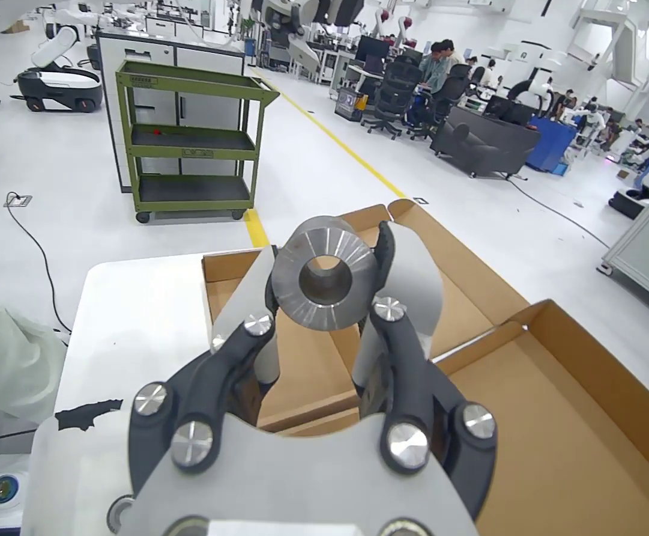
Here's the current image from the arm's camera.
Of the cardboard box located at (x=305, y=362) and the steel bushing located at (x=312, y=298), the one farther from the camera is the cardboard box.
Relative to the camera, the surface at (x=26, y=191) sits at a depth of 147.0 centimetres.
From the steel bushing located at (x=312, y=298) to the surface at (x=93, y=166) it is 238.1 centimetres.
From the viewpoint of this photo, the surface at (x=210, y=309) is 49.7 centimetres away.
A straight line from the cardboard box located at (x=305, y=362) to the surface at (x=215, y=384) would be 43.5 centimetres long.
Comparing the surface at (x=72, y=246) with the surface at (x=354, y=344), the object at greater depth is the surface at (x=72, y=246).
